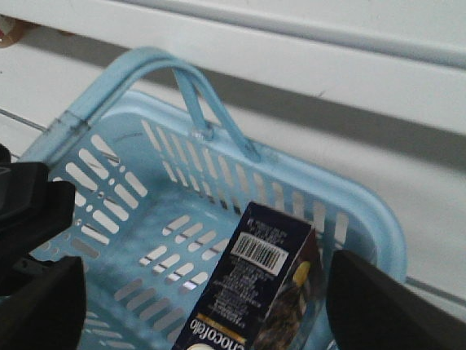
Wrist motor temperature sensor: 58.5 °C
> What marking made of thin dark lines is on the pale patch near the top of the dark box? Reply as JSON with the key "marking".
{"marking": "barcode"}
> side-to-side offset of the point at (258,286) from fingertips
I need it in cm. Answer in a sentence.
Measured sideways from the fingers, the position of the point at (258,286) is 3.1 cm right.
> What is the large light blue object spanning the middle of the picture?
It is a plastic basket with a handle.
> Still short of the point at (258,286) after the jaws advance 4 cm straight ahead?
Yes
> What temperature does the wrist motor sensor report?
The wrist motor sensor reports 58.5 °C.
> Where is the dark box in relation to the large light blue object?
Inside it
